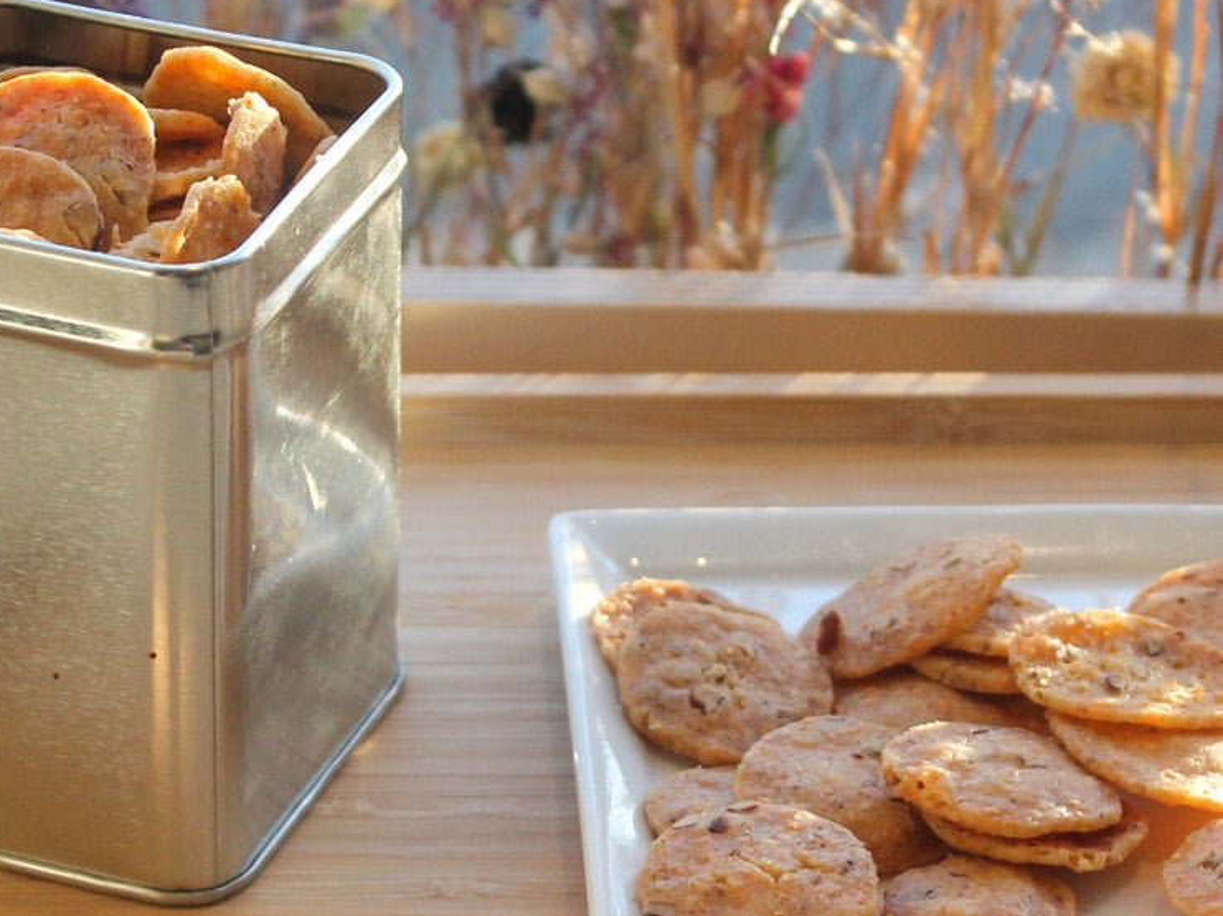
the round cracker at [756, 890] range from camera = 611 mm.
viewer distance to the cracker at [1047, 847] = 624 mm.
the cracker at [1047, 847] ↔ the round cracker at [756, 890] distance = 56 mm.
